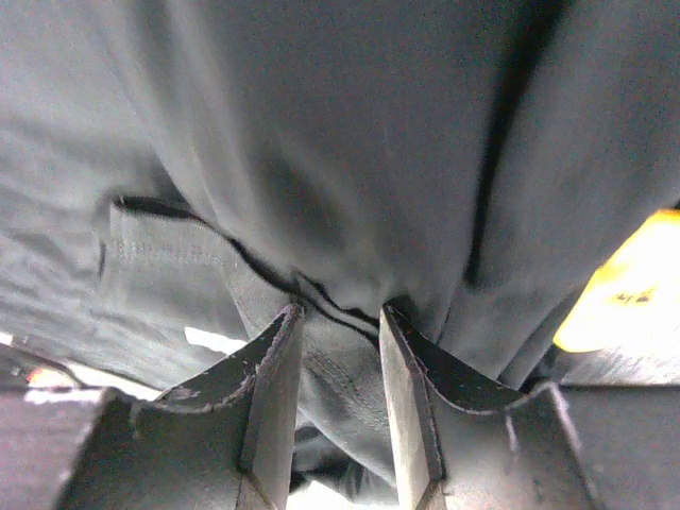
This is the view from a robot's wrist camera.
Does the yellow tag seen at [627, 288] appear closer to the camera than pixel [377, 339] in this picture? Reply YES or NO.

YES

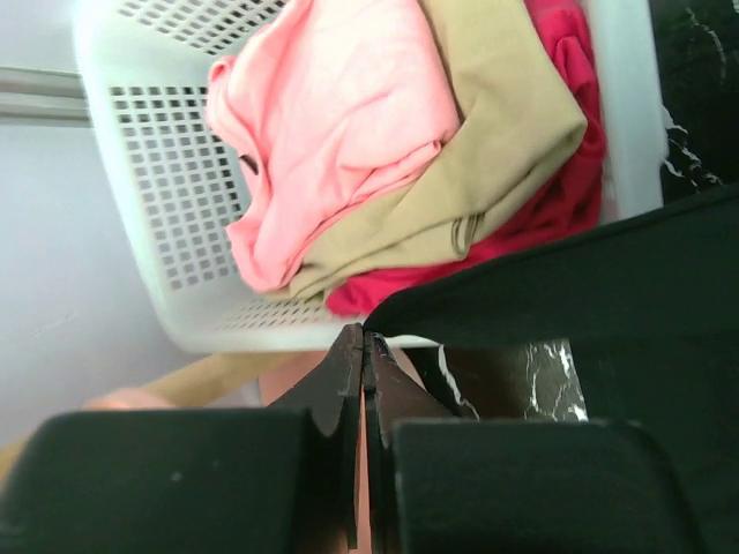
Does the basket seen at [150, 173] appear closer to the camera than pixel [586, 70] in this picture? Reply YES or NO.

NO

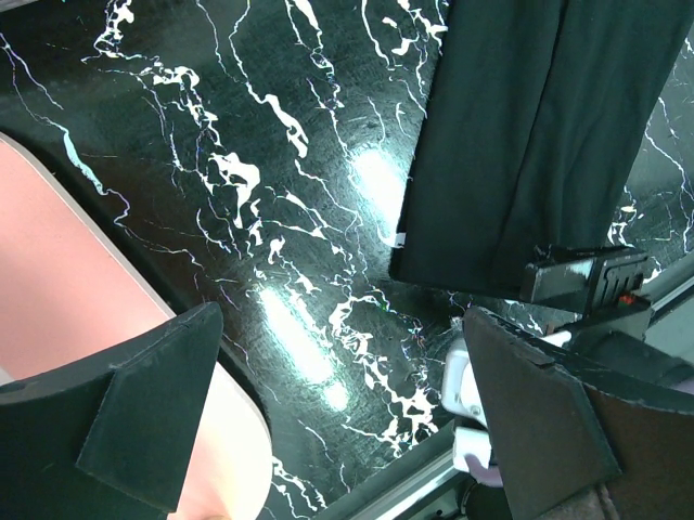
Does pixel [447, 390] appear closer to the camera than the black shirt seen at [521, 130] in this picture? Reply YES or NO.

YES

